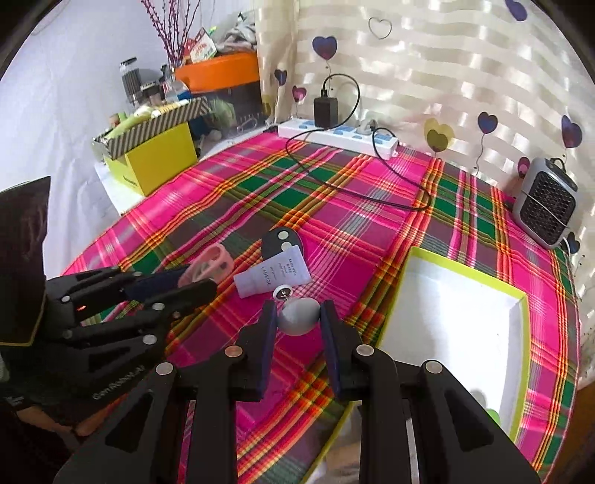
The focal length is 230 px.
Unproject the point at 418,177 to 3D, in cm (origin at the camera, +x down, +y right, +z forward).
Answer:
(-12.4, 21.0, 33.7)

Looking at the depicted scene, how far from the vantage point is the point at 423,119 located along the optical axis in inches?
13.72

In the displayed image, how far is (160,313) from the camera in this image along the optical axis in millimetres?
108

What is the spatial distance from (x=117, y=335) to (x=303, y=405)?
0.133m

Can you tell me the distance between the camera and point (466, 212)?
27.4 centimetres

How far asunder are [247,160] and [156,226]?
8.15 inches

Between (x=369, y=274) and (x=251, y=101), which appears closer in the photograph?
(x=369, y=274)

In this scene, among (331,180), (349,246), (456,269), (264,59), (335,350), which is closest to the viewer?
(335,350)

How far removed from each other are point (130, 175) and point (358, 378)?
465 mm

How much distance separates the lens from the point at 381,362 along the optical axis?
0.226 ft

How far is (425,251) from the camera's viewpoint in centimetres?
18.7

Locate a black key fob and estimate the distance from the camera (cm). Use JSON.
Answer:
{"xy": [281, 240], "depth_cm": 22.6}

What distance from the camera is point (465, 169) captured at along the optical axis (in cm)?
35.8

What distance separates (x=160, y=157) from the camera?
13.78 inches

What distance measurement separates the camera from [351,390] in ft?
0.211

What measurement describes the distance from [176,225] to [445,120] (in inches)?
19.76

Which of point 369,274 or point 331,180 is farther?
point 331,180

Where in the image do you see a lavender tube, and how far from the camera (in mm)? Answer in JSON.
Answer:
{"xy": [273, 277], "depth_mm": 202}

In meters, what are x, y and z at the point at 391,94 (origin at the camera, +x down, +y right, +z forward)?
(-0.312, 0.192, 0.352)
